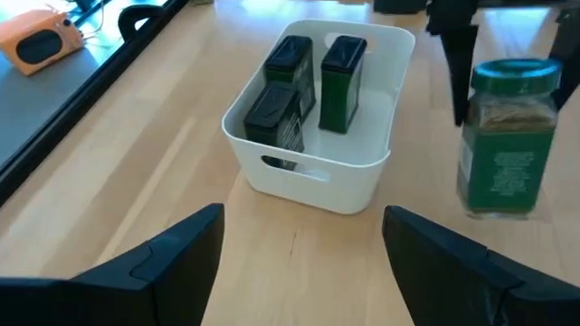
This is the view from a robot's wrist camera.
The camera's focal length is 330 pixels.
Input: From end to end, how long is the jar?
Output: 105 millimetres.
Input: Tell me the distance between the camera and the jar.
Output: 204 millimetres.
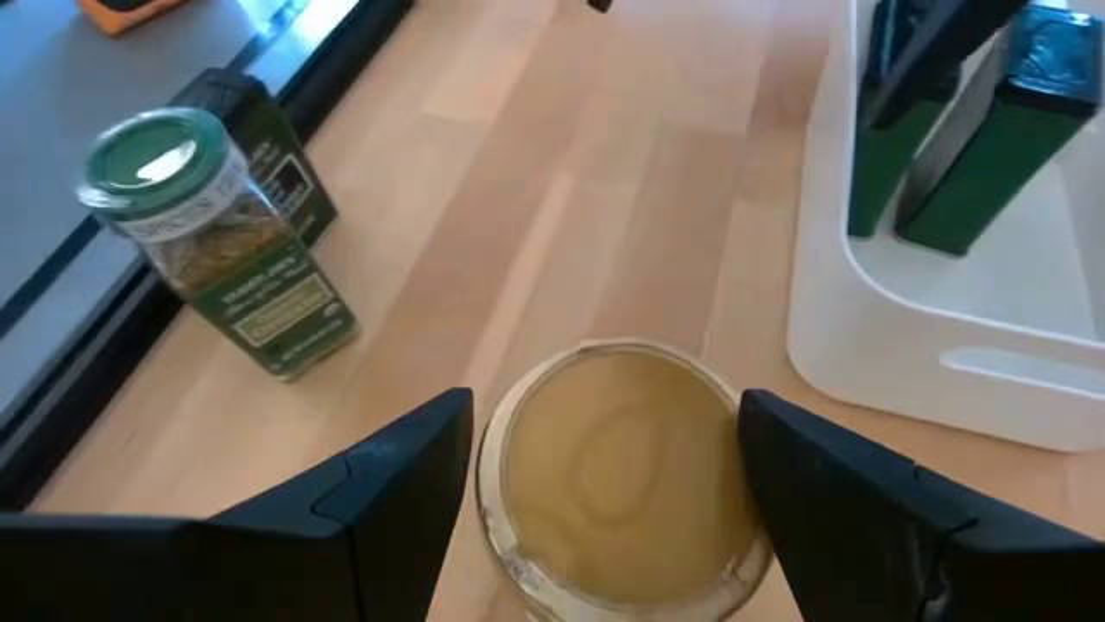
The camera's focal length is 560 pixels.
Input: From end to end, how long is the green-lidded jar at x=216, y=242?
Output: 111 millimetres.
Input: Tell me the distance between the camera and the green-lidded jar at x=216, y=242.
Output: 176 millimetres.
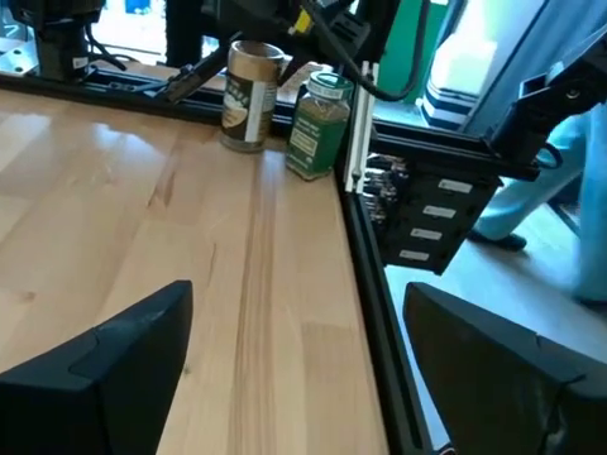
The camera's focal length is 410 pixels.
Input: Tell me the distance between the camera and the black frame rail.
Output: 374 millimetres.
